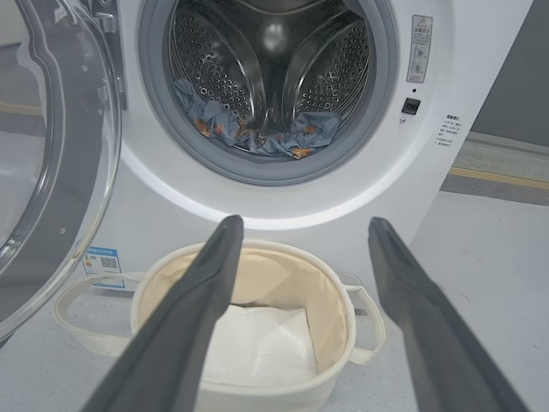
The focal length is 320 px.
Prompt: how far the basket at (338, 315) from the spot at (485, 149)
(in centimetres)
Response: 131.8 cm.

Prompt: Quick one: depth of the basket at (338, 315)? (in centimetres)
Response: 47.7 cm.

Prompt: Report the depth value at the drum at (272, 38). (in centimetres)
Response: 70.0 cm.

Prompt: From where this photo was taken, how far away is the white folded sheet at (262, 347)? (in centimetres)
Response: 55.8 cm.

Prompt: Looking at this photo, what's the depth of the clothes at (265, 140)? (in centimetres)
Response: 56.4 cm.

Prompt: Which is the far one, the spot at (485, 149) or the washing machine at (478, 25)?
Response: The spot at (485, 149).

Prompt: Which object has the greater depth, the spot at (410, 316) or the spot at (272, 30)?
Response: The spot at (272, 30).

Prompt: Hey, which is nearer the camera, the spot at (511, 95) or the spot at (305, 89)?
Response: The spot at (305, 89).

